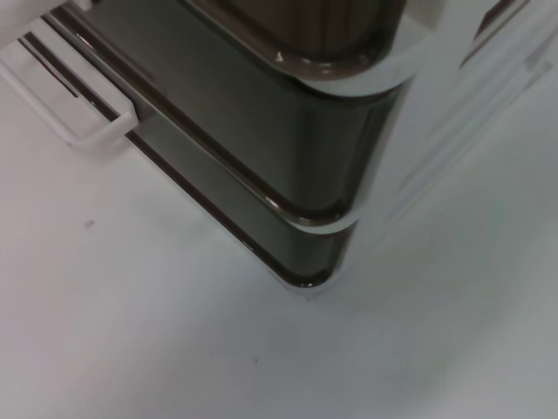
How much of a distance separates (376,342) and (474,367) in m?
0.057

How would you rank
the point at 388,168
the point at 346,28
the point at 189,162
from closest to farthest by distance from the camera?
the point at 346,28 → the point at 388,168 → the point at 189,162

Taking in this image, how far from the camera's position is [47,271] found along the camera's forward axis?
1.013ft

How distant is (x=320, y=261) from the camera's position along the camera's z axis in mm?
266

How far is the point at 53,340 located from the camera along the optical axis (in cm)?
30.0

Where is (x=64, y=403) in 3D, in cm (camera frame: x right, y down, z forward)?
(-10.7, 10.7, 29.3)

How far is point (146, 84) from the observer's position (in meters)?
0.227

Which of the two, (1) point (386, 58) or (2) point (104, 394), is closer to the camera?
(1) point (386, 58)

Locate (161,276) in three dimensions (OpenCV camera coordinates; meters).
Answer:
(-0.059, 0.041, 0.311)

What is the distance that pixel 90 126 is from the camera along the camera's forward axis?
13.00 inches

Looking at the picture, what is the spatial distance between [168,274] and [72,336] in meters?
0.061

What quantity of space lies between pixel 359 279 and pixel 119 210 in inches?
5.76

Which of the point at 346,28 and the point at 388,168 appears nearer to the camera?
the point at 346,28

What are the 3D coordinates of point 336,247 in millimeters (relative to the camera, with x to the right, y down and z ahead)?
(33, 20, 250)

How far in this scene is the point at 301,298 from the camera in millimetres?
313

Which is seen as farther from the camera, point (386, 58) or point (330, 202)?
point (330, 202)

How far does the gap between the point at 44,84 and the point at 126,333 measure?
0.523 feet

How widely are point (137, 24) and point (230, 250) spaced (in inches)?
6.37

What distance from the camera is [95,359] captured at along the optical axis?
0.299 metres

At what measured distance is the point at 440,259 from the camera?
1.060ft

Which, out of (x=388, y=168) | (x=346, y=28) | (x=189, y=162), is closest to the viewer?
(x=346, y=28)

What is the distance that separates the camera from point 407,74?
0.131 m

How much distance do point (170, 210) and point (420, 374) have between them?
0.171 meters
